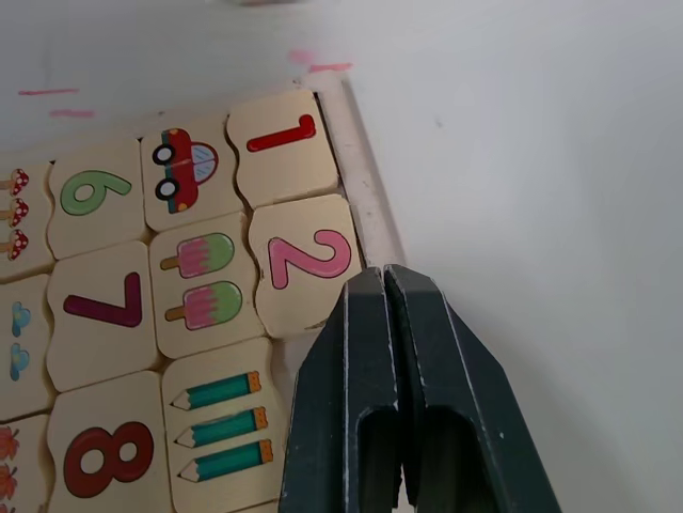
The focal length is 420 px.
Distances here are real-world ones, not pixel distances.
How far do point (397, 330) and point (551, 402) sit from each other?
46mm

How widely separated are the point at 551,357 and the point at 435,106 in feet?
0.258

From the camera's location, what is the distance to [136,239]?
11.5 centimetres

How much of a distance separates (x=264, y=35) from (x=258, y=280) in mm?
90

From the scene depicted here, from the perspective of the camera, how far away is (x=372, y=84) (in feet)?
0.433

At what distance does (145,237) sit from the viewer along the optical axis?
115mm

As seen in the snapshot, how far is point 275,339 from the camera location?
0.102 meters

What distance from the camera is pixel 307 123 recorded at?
12.4cm

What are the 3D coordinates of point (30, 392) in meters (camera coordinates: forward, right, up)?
(0.102, -0.078, -0.035)

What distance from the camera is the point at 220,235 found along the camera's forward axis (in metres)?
0.113

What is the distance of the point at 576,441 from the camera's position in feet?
0.301

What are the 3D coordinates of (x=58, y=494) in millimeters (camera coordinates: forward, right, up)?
(93, -64, -55)

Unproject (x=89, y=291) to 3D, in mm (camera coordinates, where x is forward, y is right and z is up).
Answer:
(110, -67, -10)

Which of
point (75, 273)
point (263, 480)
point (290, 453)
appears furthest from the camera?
point (75, 273)

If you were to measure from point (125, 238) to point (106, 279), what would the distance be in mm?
12

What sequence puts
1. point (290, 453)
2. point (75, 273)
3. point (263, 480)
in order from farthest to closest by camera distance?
1. point (75, 273)
2. point (263, 480)
3. point (290, 453)

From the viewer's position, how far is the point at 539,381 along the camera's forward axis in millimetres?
97

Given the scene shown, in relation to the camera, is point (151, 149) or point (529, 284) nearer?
point (529, 284)

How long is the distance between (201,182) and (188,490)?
0.079 metres

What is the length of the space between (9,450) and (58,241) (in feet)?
0.177

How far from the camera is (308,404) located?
0.060 metres

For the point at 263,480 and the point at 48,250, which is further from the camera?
the point at 48,250
